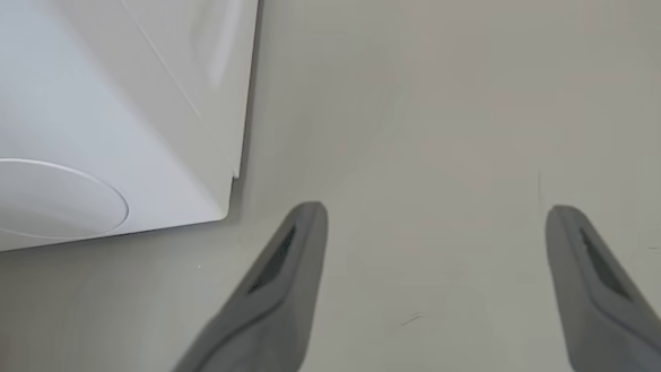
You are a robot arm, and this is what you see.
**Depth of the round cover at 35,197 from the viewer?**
38.3 cm

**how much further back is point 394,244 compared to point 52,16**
14.3 cm

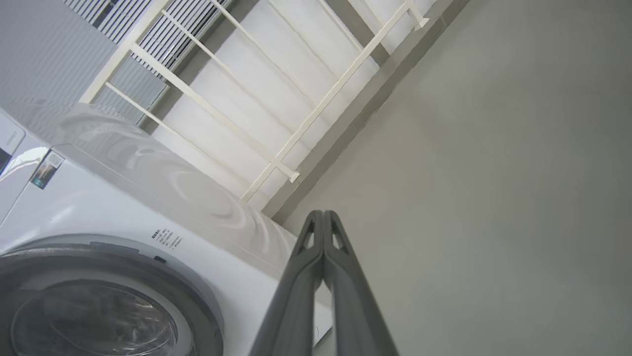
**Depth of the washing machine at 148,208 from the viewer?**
41.2 cm

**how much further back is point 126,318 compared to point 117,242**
7.0 cm

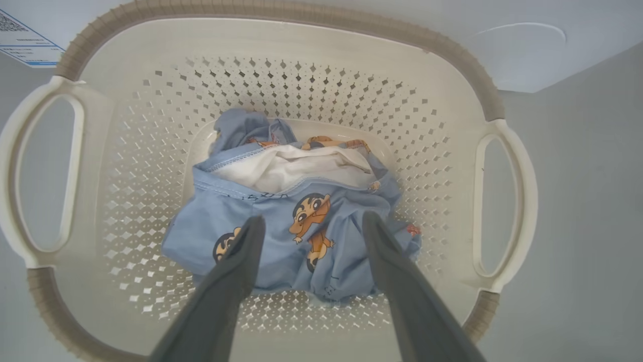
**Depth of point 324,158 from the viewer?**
20.8 cm

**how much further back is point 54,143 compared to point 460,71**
10.5 cm

